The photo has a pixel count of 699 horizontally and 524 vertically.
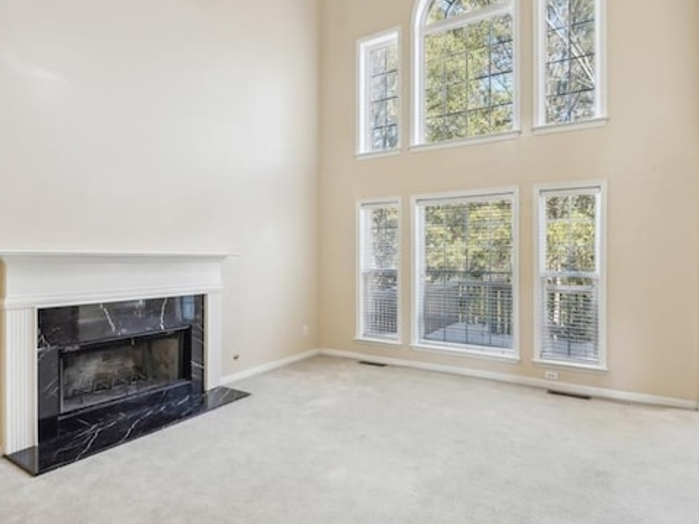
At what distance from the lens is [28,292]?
335cm

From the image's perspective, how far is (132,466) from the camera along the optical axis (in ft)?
9.92

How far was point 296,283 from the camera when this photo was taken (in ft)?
18.9

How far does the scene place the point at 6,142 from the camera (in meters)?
3.27

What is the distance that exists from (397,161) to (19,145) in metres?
3.65

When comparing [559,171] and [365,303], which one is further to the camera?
[365,303]

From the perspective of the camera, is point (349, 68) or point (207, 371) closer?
point (207, 371)

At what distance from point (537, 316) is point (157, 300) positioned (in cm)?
374

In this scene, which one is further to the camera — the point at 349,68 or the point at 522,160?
the point at 349,68

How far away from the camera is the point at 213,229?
4.70 metres

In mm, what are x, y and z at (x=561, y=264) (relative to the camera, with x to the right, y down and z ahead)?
(2211, 22, 4400)

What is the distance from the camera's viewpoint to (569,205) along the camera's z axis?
4337mm

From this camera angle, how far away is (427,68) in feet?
17.5

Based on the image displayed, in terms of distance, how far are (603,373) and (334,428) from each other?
8.71ft

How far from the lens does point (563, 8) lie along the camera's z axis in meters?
4.36

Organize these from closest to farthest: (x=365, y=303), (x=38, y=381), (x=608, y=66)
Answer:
(x=38, y=381) → (x=608, y=66) → (x=365, y=303)

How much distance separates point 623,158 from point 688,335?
1723 millimetres

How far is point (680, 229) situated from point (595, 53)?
191 cm

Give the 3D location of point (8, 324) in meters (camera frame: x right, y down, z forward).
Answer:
(-2.34, 0.42, 3.25)

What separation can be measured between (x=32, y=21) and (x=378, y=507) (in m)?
4.08

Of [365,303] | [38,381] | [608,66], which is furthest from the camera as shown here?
[365,303]

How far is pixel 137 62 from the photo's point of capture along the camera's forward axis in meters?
4.01

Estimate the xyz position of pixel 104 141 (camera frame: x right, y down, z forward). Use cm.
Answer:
(-202, -101, 382)
